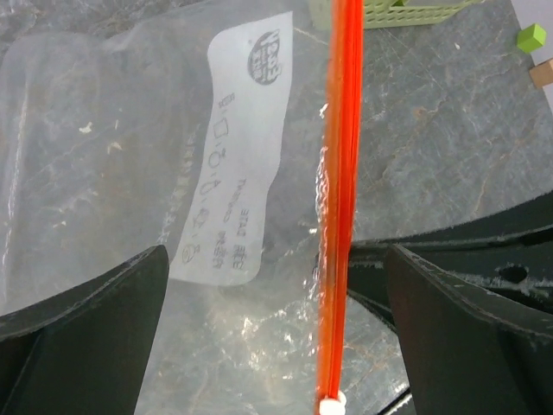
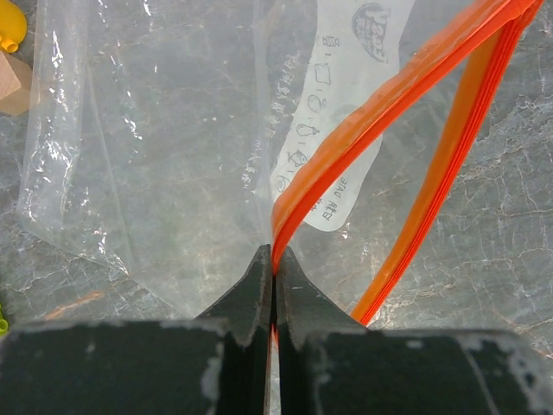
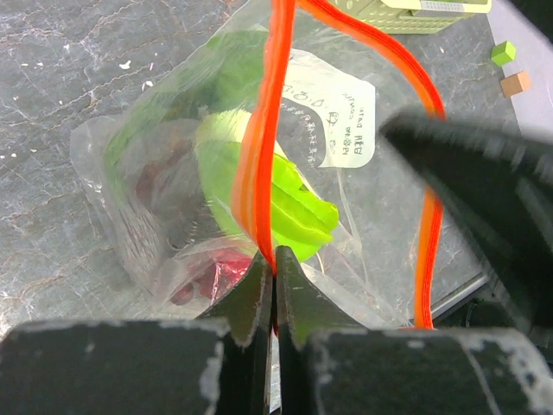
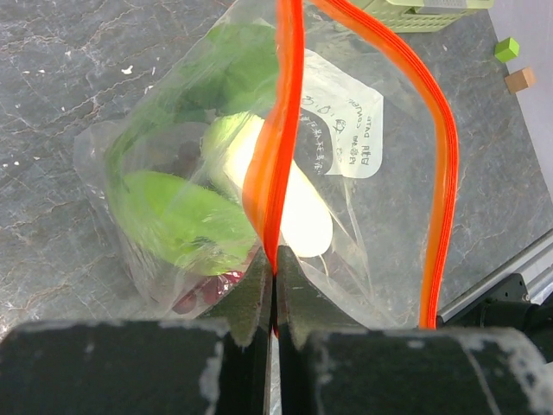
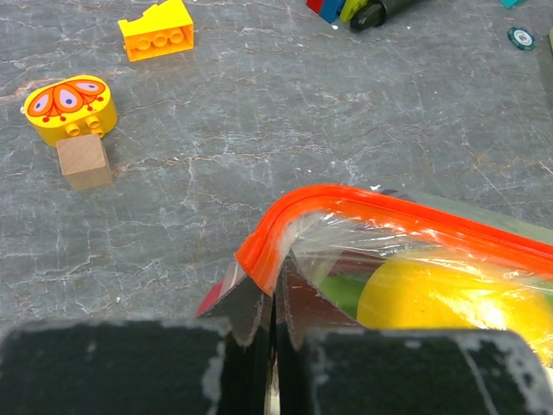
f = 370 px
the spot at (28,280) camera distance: 26.7 cm
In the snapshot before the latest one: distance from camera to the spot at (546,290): 57.8 cm
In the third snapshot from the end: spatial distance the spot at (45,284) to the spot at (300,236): 21.1 cm
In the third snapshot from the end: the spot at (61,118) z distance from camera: 30.3 cm
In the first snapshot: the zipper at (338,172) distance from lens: 16.2 cm
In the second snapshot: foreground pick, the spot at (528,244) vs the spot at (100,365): the spot at (100,365)
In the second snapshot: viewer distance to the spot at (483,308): 28.7 cm
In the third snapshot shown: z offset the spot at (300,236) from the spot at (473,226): 9.5 cm
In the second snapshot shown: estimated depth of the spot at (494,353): 3.3 cm
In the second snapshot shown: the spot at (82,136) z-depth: 29.1 cm
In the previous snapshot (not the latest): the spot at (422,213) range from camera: 47.3 cm
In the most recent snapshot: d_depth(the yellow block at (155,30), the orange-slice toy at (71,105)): 4.6 cm
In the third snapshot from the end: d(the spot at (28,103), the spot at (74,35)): 7.1 cm
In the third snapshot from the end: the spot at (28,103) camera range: 29.3 cm
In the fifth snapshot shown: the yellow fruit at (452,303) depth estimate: 14.7 cm
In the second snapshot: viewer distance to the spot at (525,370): 3.2 cm
